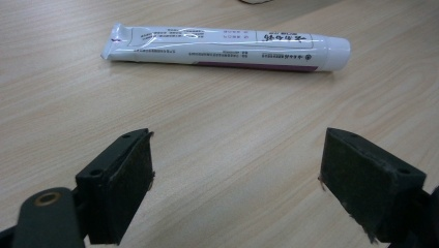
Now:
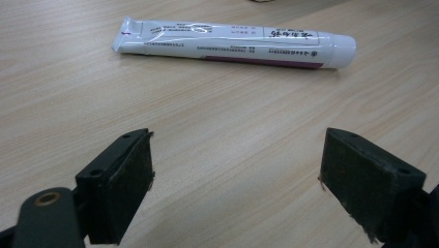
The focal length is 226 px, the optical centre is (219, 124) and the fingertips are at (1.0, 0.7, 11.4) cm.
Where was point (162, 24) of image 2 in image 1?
[152, 30]
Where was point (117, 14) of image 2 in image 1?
[107, 20]
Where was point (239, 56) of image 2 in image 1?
[232, 61]
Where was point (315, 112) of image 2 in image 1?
[310, 116]
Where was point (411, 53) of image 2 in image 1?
[406, 53]
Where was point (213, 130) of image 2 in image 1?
[207, 139]
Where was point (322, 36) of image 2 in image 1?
[316, 39]
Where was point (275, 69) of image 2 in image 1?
[269, 73]
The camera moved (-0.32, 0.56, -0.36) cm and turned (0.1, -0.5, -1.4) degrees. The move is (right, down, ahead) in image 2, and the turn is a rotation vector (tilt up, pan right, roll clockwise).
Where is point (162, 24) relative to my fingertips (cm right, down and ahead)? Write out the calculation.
Same point in image 1: (152, 30)
Lens distortion: small
With the camera's turn undone = (152, 30) rotated by (-0.1, 0.5, 1.4) degrees = (156, 29)
Shift in x = 156 - 162 = -6 px, too small to triangulate
Estimated depth ≈ 19.3 cm
Right of the camera = (x - centre x) · depth / focal length = (162 - 219) · 19.3 / 226 = -4.9 cm
Down from the camera = (y - centre y) · depth / focal length = (24 - 124) · 19.3 / 226 = -8.5 cm
Offset = (right, down, depth) - fingertips = (-4.9, -8.5, 19.3) - (1.0, 0.7, 11.4) = (-5.9, -9.2, 7.9) cm
Between the fingers? no
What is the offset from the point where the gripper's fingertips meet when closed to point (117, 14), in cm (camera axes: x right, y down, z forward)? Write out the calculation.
Same point in image 1: (107, 20)
Lens distortion: small
With the camera's turn undone = (107, 20) rotated by (-0.1, 0.5, 1.4) degrees = (112, 18)
Shift in x = 112 - 117 = -5 px, too small to triangulate
Estimated depth ≈ 21.7 cm
Right of the camera ≈ -9.9 cm
Down from the camera ≈ -10.7 cm
Offset = (right, down, depth) - fingertips = (-9.9, -10.7, 21.7) - (1.0, 0.7, 11.4) = (-10.9, -11.4, 10.3) cm
Between the fingers? no
